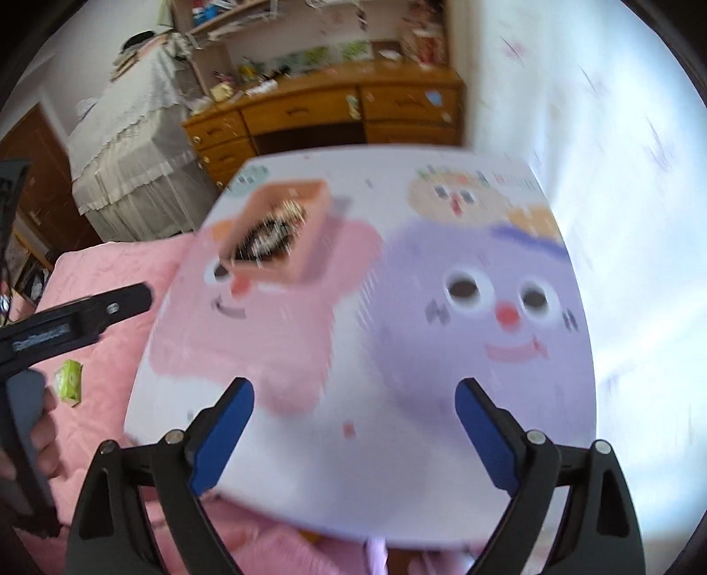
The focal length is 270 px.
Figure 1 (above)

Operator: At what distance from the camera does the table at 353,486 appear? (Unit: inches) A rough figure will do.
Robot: Approximately 9 inches.
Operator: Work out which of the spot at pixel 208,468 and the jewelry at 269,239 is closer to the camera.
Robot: The spot at pixel 208,468.
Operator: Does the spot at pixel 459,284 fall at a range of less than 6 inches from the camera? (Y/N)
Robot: N.
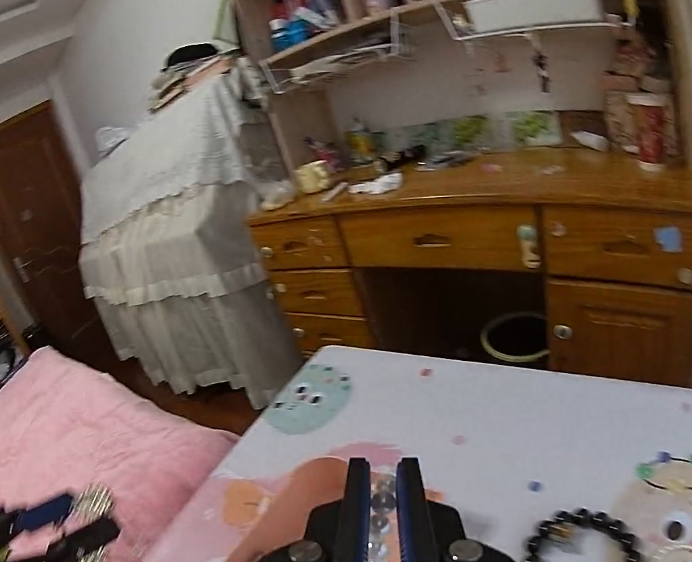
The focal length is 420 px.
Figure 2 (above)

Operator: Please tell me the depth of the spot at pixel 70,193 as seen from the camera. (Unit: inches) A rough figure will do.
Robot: Approximately 112 inches.
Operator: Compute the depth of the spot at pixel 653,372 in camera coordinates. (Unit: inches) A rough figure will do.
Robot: Approximately 28 inches.
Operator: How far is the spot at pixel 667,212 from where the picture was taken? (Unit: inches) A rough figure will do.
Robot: Approximately 22 inches.
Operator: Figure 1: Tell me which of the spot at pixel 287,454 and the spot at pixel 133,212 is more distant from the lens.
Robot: The spot at pixel 133,212.
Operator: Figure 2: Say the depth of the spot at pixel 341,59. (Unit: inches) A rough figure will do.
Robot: Approximately 39 inches.
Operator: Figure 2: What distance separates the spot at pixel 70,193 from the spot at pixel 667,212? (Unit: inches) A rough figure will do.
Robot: Approximately 146 inches.
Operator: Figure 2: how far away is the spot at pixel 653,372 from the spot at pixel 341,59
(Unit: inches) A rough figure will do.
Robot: Approximately 42 inches.
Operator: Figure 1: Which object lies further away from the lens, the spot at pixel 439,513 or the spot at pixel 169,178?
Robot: The spot at pixel 169,178.
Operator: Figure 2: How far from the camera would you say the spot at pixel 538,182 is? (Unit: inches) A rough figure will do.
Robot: Approximately 30 inches.
